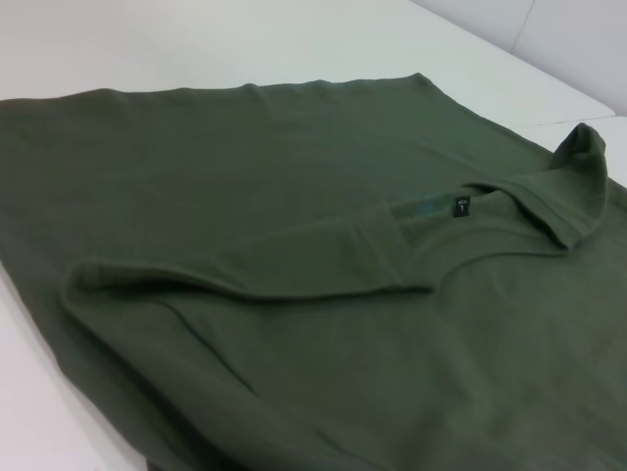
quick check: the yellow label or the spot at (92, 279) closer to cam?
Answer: The camera can't see the yellow label from here.
